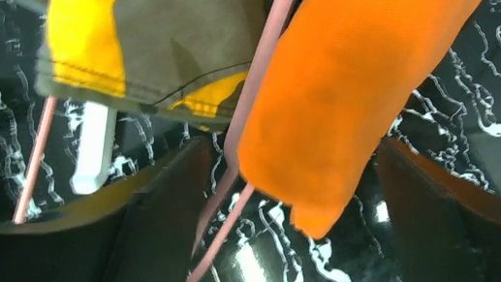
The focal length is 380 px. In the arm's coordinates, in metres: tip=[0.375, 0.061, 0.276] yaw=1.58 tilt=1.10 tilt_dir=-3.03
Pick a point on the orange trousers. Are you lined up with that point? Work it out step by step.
Orange trousers: pixel (399, 36)
Spot straight below the gripper: (308, 153)
Gap right in the image: about 0.045 m
Gap up in the image: about 0.052 m
Image right, in the arm's axes = (cos(yaw), sin(yaw)) = (cos(1.58), sin(1.58)) = (-0.009, 1.000)
Image up, in the arm's axes = (-sin(yaw), cos(yaw)) = (-1.000, -0.009)
Move = gap right * image right + gap up * image up = 0.045 * (-0.009, 1.000) + 0.052 * (-1.000, -0.009) = (-0.052, 0.045) m
Target = tip + move = (0.375, 0.061) + (-0.052, 0.045) = (0.323, 0.106) m
Length of the move = sqrt((-0.052)^2 + 0.045^2) = 0.069 m
Lined up (within 0.02 m)? 0.069 >= 0.02, so no
